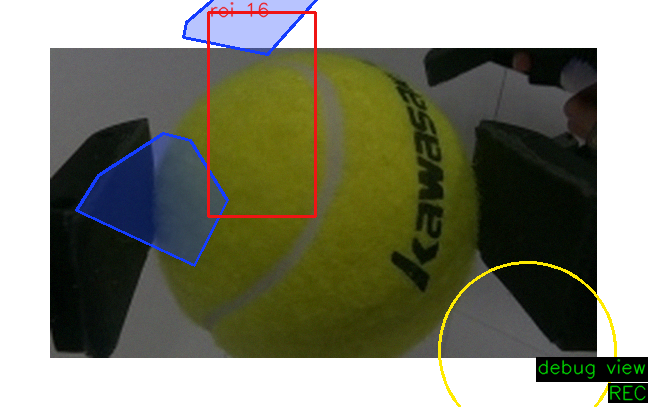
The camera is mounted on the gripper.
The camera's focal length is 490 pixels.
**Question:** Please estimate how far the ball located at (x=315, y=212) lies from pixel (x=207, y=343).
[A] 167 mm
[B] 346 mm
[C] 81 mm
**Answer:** [A]

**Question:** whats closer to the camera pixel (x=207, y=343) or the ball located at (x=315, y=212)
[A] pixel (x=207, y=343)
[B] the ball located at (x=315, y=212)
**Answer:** [B]

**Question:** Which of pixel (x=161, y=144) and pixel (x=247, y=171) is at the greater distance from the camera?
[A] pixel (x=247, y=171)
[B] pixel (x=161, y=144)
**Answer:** [B]

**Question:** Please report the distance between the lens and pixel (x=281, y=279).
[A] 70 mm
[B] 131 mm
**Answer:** [A]

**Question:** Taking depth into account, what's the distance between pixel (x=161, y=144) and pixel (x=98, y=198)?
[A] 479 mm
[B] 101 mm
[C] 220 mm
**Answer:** [C]

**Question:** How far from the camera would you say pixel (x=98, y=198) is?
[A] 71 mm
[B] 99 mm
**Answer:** [A]

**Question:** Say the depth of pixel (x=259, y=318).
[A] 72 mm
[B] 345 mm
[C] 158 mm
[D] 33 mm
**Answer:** [A]

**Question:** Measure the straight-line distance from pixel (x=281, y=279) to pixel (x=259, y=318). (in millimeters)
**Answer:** 8 mm

